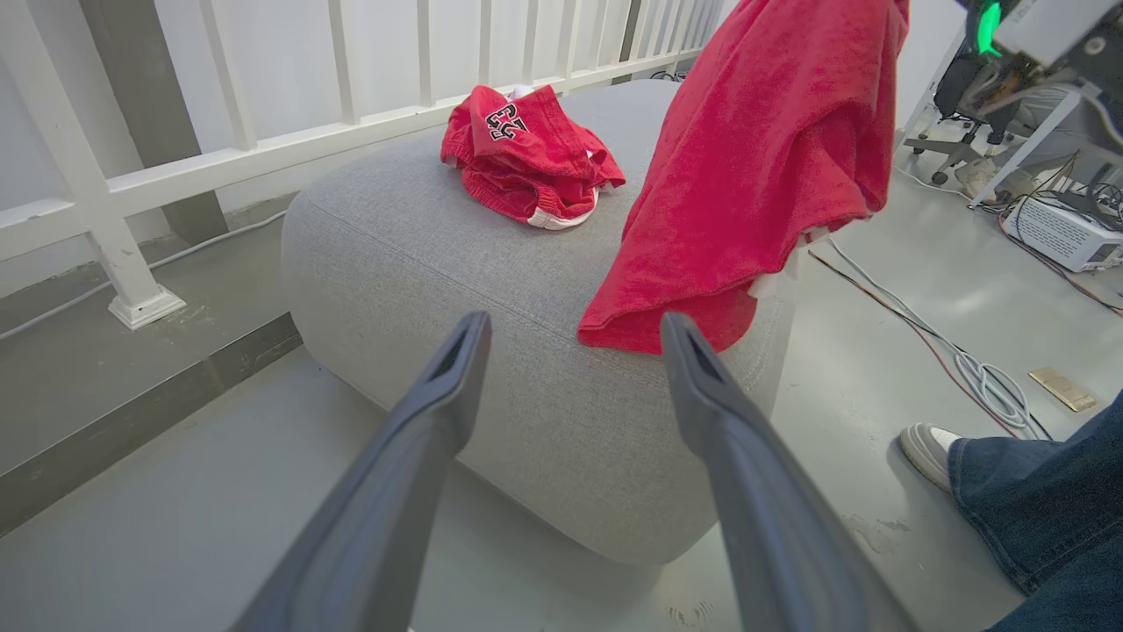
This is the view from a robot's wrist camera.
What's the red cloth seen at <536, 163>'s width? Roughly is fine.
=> 16 centimetres
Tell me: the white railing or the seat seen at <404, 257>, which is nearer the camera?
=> The seat
